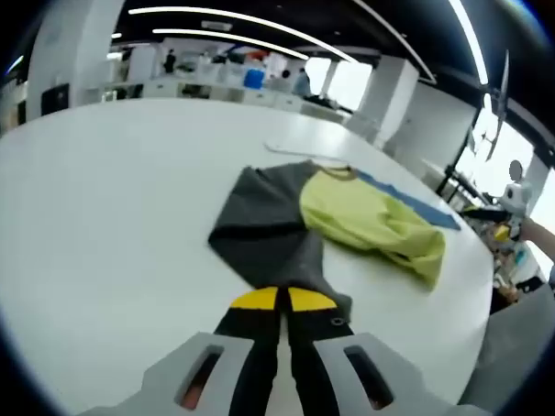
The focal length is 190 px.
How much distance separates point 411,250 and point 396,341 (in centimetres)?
11.9

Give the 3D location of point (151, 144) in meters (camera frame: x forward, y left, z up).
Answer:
(0.319, 0.254, 0.128)

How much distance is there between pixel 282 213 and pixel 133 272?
0.604ft

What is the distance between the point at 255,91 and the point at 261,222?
2273 mm

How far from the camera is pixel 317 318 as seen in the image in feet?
0.24

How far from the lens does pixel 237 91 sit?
7.130 feet

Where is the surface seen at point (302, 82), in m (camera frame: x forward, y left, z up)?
(4.113, -0.607, 3.146)

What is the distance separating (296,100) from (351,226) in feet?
8.21

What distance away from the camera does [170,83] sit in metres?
1.52

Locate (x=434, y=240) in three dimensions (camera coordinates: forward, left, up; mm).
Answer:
(200, -214, -45)

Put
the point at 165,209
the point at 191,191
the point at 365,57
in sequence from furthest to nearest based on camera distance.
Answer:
the point at 365,57
the point at 191,191
the point at 165,209

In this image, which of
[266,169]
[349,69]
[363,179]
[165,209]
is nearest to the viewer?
[165,209]

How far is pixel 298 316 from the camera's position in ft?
0.25

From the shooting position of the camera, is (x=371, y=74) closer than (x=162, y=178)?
No

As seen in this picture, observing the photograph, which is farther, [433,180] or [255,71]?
[255,71]

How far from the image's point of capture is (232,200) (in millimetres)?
245

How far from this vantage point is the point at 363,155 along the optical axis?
67.5cm

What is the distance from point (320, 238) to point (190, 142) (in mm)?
320

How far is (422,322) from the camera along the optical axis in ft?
0.52

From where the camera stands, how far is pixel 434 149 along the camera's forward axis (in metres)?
3.26

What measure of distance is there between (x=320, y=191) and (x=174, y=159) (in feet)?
0.85

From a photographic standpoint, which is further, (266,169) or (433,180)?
(433,180)

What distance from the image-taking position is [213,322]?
128 mm
